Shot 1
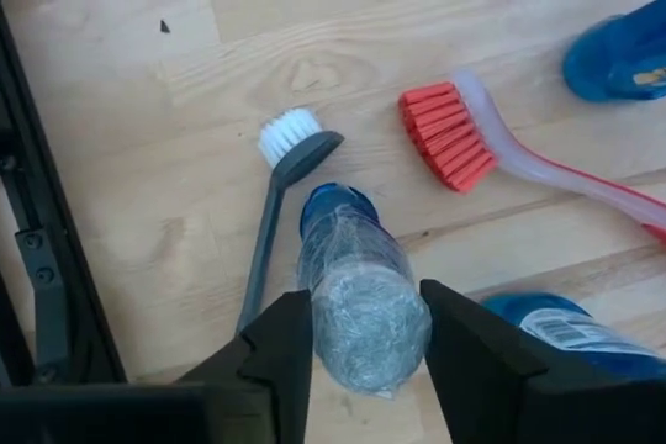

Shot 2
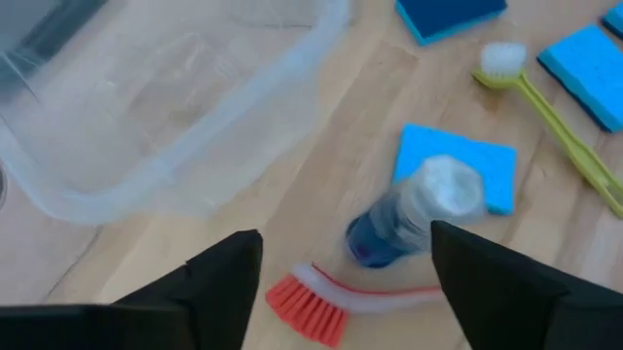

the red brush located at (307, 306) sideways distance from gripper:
16 millimeters left
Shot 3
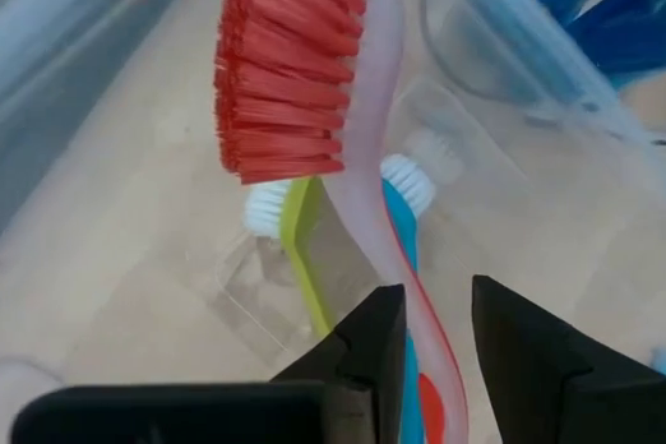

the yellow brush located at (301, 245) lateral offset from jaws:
62 millimeters left
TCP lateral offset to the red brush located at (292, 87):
35 millimeters left
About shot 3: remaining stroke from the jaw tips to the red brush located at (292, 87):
8 millimeters
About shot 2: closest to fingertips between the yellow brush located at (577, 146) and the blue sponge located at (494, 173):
The blue sponge
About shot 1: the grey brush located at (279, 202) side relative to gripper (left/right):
Left
